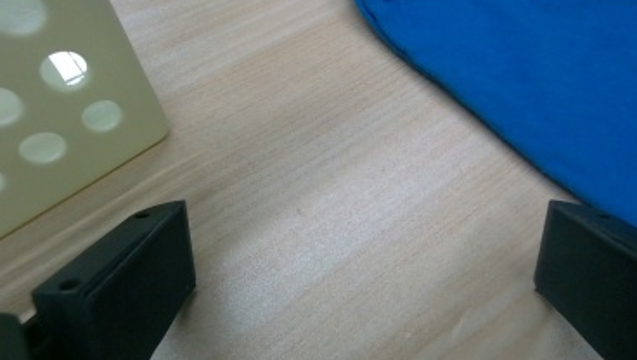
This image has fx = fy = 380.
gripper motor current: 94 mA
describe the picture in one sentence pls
A wrist-camera view of two dark gripper fingers over a light wood-look surface, with blue fabric at the top right and a yellowish-green item with pale round spots at the top left.
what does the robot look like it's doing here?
It seems to be handling or approaching a blue cloth on a table, though the exact task isn't clear.
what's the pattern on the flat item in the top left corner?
pale round spots
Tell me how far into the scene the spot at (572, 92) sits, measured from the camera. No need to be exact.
5 in
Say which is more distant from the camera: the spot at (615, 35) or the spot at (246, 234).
the spot at (615, 35)
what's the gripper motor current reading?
94 mA
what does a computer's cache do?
It keeps frequently used data close at hand so it can be accessed faster.
